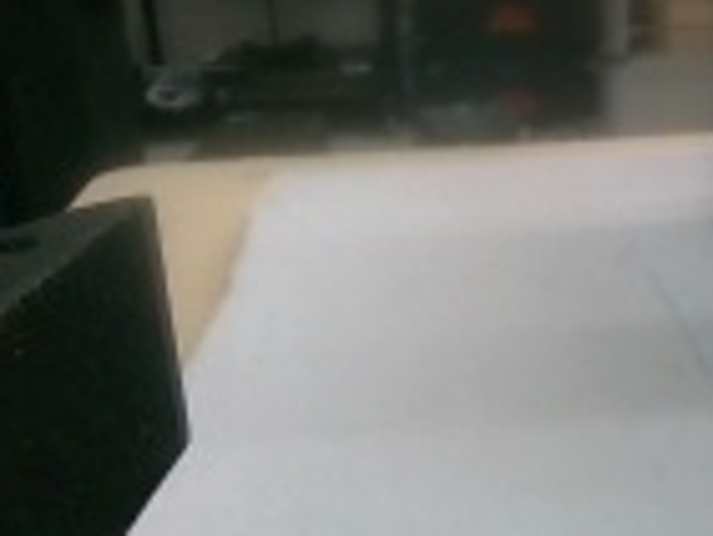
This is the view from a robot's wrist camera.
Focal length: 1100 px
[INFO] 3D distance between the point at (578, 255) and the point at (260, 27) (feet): 9
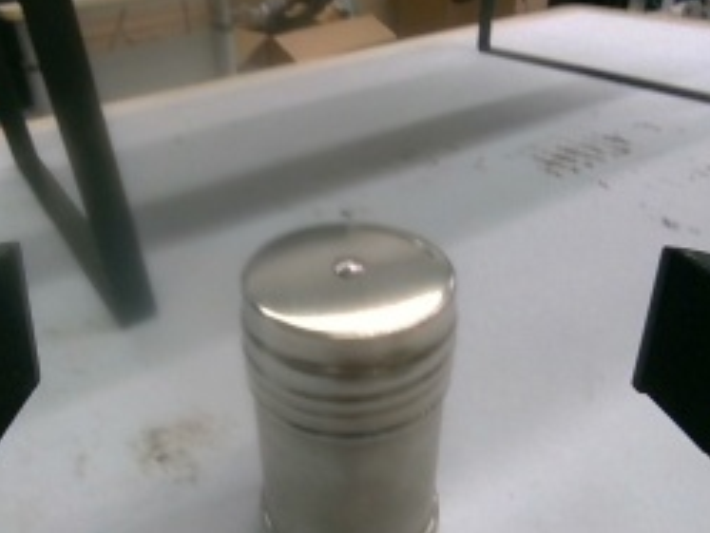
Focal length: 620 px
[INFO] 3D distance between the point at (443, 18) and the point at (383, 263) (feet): 9
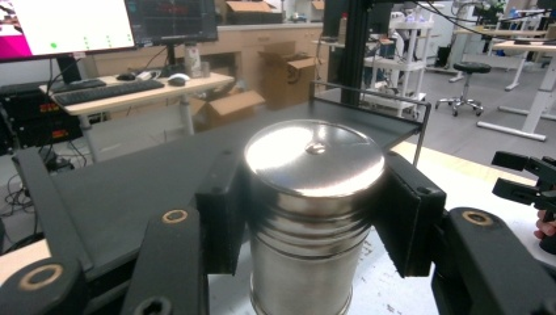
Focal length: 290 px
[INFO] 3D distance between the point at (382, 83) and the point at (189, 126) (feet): 7
